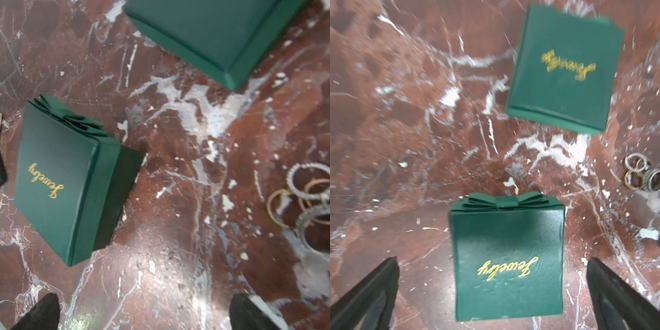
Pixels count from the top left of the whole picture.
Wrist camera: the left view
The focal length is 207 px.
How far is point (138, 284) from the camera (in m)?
0.156
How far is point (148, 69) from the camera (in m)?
0.162
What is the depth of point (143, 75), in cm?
16.5
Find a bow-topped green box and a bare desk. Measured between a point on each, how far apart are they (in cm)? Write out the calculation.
Bow-topped green box: at (63, 183), depth ≈ 13.4 cm
Bare desk: at (174, 269), depth ≈ 14.2 cm
Difference in the image plane ≈ 9.1 cm
Depth difference = 14.2 − 13.4 = 0.8 cm
Straight-line distance = √(difference in the image plane² + depth difference²) = √(9.1² + 0.8²) = 9.1 cm
